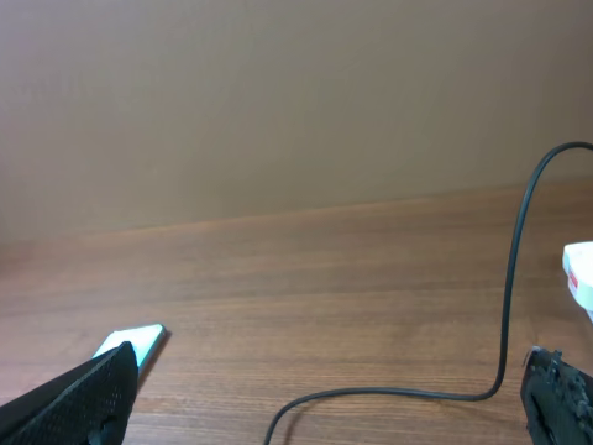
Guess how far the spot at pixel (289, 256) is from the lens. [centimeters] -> about 52.8 centimeters
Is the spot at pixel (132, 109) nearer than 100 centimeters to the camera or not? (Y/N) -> Y
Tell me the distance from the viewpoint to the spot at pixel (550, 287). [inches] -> about 13.9 inches
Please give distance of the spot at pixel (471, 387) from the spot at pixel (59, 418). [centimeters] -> about 28.6 centimeters
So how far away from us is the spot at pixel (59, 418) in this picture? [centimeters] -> about 7.2 centimeters
